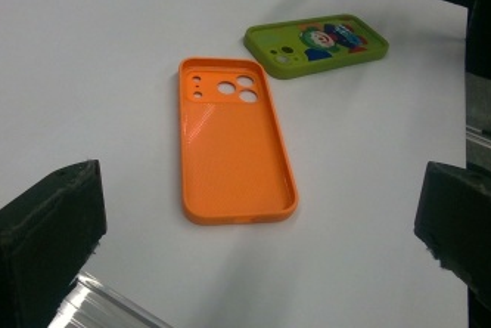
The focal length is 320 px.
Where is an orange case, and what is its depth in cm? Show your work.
Position in the image: (236, 173)
Endpoints: (182, 142), (282, 137)
Size in pixels = sqrt((282 - 182)^2 + (142 - 137)^2) = 100 px
Physical size ≈ 7.6 cm
Depth = focal length * physical size / size in pixels = 320 * 7.6 / 100 = 24.3 cm
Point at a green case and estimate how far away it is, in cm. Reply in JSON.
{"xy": [300, 48], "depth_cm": 32.2}
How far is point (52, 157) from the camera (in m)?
0.216
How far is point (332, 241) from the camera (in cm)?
20.5
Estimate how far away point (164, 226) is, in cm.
19.5
